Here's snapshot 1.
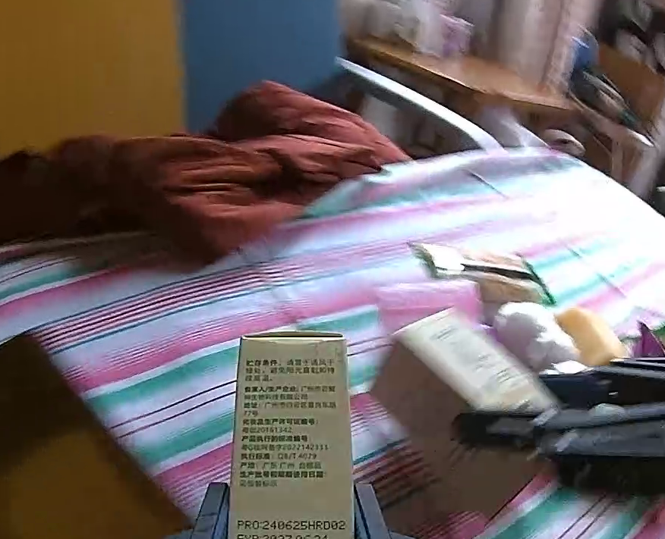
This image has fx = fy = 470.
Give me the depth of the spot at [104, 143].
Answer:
Roughly 0.379 m.
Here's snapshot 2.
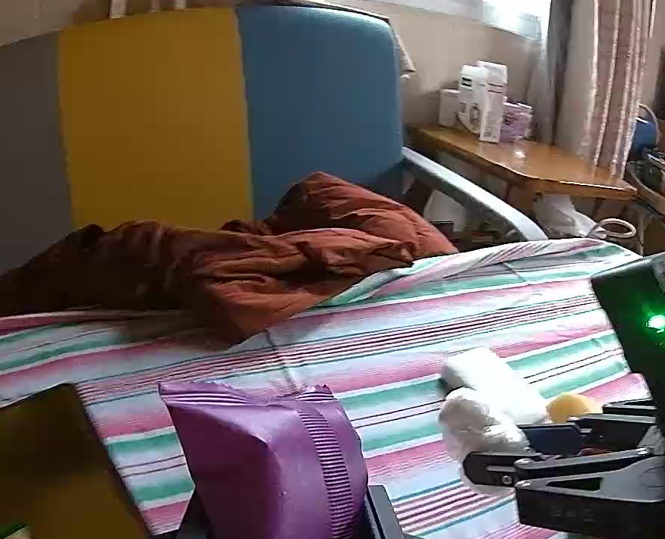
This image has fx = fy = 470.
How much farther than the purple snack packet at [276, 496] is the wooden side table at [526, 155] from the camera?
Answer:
Roughly 1.137 m.
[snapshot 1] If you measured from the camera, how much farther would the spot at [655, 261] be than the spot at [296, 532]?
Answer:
Roughly 0.473 m.
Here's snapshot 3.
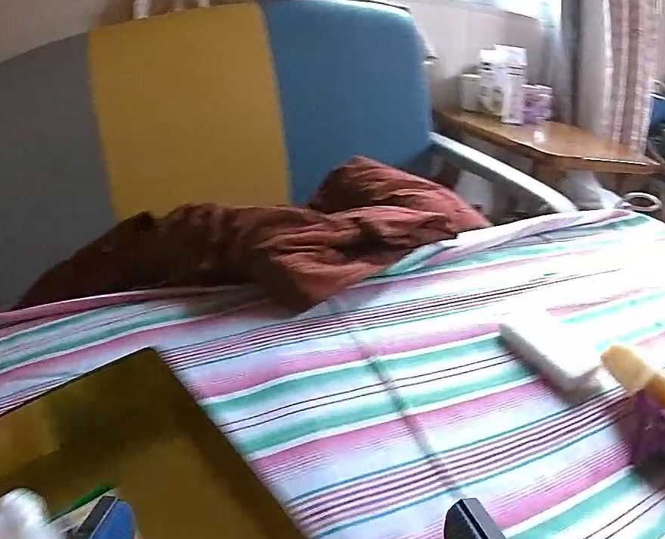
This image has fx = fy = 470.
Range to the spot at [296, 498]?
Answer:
Roughly 0.261 m.
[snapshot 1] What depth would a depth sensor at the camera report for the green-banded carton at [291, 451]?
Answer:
Roughly 0.103 m.
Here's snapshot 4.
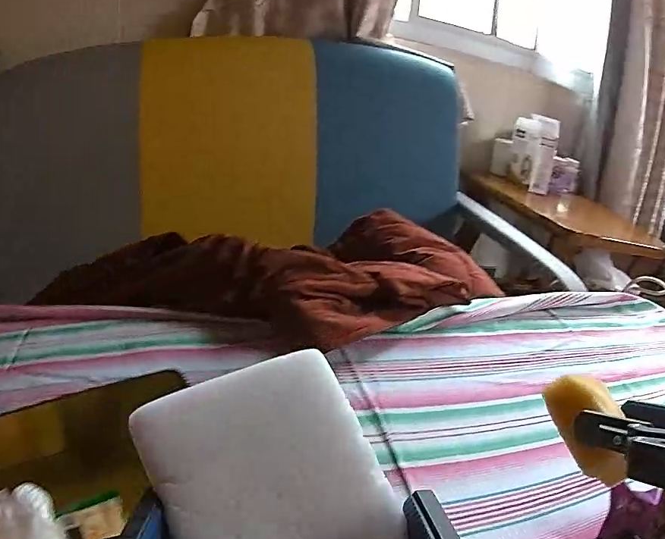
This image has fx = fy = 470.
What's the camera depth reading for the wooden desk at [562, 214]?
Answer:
Roughly 1.173 m.
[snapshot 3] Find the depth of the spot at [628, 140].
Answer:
Roughly 1.449 m.
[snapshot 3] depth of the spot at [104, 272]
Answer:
Roughly 0.567 m.
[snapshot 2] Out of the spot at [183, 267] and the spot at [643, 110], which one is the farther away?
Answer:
The spot at [643, 110].
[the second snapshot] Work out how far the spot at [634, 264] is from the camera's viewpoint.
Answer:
Roughly 0.140 m.
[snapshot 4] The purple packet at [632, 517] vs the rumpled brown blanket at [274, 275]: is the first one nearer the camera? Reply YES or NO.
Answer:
YES.
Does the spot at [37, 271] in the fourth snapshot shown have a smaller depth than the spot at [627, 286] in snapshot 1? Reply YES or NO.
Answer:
NO.
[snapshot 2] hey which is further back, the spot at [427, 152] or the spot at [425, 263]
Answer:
The spot at [427, 152].
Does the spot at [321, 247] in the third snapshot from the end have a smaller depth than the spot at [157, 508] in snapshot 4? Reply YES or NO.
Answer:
NO.
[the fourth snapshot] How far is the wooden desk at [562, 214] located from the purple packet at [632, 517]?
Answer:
Roughly 1.037 m.
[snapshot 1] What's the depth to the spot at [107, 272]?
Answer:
Roughly 0.337 m.
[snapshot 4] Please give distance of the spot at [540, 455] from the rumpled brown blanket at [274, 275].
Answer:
Roughly 0.315 m.
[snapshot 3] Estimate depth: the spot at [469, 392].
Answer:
Roughly 0.348 m.
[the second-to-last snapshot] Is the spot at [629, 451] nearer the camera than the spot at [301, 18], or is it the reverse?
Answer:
The spot at [629, 451].
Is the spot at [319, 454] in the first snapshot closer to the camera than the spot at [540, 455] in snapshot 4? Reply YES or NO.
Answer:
YES.
